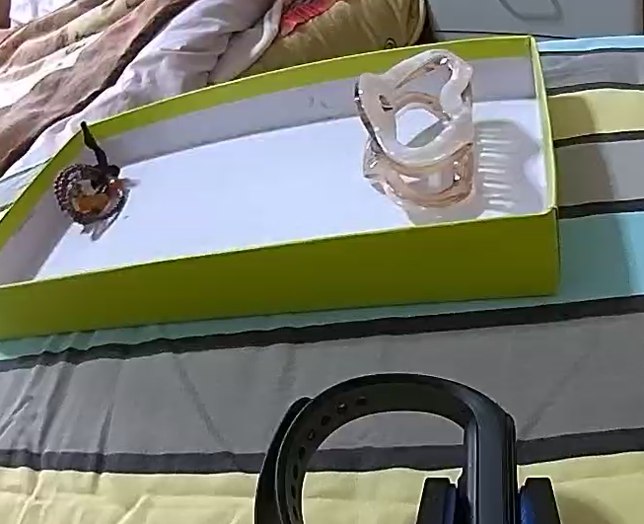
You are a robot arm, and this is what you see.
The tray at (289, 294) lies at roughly 0.204 m from the camera.
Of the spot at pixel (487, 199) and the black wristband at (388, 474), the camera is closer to the black wristband at (388, 474).
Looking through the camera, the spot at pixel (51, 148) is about 0.623 m away.
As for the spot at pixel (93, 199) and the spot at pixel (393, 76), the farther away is the spot at pixel (93, 199).
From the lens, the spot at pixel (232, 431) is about 0.182 m away.
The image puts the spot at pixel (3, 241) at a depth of 0.295 m.
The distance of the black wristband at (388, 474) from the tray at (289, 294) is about 0.073 m.
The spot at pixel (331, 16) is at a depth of 0.906 m.
